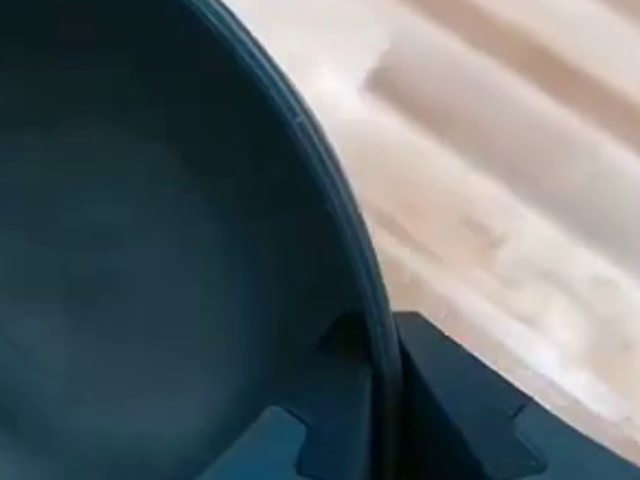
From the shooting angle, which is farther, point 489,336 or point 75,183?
point 489,336

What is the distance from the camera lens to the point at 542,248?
0.324 meters

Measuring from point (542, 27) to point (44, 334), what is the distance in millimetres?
254

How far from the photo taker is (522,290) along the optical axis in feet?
1.079

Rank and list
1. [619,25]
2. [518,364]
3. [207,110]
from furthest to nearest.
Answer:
[518,364], [619,25], [207,110]

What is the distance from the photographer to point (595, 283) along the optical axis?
1.049 ft

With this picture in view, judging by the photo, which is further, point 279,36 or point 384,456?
point 279,36

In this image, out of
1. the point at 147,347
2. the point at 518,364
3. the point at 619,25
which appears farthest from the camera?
the point at 518,364

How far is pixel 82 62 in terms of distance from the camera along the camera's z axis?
122 millimetres

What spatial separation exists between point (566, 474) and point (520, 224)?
10.84 inches

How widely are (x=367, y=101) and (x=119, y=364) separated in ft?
0.732

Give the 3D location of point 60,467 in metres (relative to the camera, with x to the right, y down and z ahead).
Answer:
(-0.054, 0.047, 0.148)

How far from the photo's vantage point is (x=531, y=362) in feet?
1.087

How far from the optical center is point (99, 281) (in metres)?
0.141

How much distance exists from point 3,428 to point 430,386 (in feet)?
0.352

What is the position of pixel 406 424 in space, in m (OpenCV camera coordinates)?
(0.011, 0.023, 0.089)

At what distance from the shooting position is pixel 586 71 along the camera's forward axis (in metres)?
0.310

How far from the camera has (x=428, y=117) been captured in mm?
331

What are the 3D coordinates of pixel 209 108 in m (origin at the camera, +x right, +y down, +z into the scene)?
(-0.019, -0.022, 0.120)

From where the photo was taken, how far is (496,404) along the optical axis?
7.5cm

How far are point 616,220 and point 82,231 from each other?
249 mm

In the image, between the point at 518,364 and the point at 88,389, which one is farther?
the point at 518,364

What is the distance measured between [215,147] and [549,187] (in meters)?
0.230
